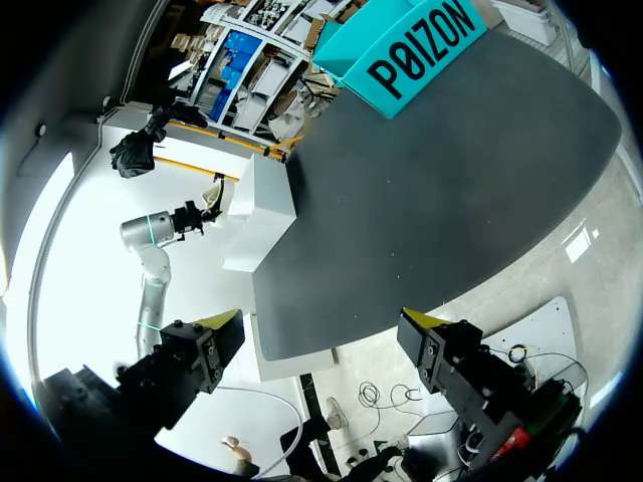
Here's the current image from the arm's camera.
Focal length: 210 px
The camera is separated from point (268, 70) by 5.1 ft.
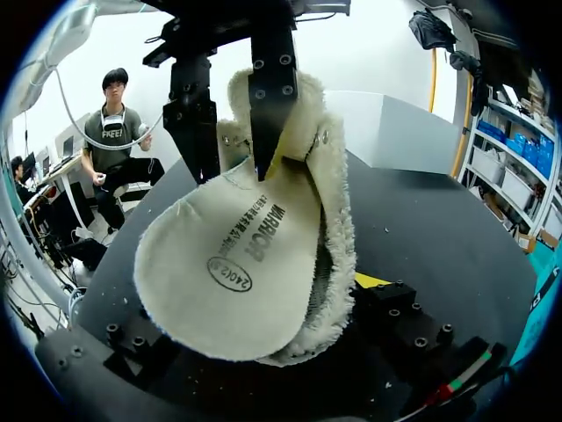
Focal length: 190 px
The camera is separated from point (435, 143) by 1.0 ft.
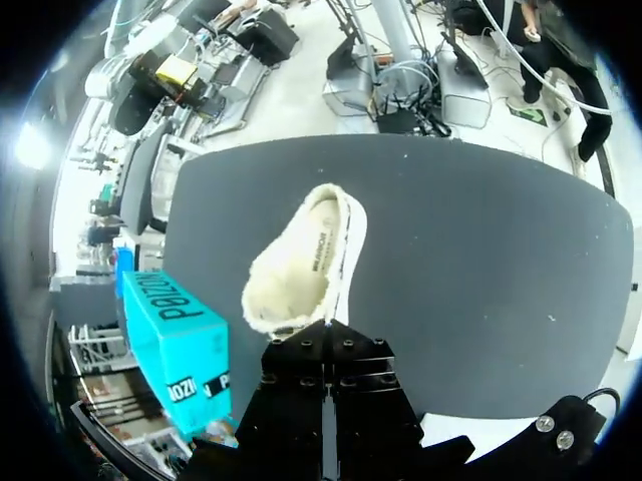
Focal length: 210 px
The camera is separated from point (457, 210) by 0.7 ft.
